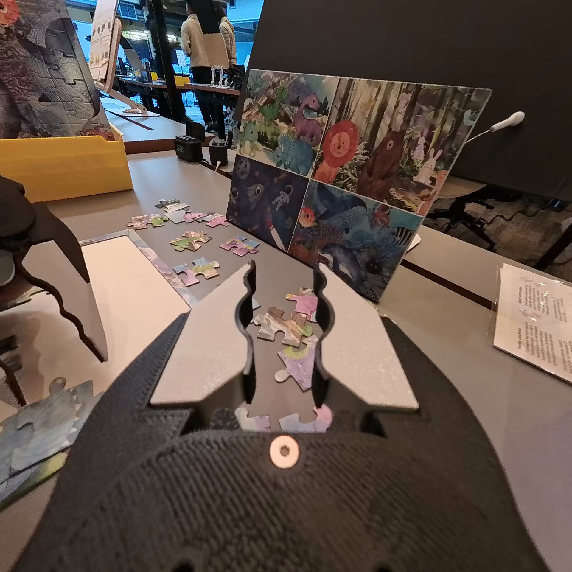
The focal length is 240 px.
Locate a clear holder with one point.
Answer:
(535, 324)

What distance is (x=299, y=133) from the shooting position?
0.318 m

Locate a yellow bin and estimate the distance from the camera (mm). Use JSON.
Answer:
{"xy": [62, 163], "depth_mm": 417}

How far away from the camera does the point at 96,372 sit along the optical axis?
20.8 cm

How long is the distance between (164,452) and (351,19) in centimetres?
44.3

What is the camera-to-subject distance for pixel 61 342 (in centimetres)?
22.7

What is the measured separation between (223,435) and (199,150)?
797mm

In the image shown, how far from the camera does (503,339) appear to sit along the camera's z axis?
270mm

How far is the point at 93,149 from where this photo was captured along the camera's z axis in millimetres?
430

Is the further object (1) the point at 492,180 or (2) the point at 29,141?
(2) the point at 29,141

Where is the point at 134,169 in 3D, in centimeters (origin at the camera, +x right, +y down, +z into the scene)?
(-38.6, -29.8, 61.2)

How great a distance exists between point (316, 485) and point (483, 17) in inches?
15.05

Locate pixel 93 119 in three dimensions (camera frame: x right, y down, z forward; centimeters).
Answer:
(-36.3, -31.4, 45.2)

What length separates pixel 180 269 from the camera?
32.3 cm

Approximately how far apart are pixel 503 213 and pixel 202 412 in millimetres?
3451

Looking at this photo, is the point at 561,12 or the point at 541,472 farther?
the point at 561,12

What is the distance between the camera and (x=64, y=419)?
0.179 meters

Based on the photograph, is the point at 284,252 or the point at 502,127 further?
the point at 284,252

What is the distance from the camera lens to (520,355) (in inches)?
10.00
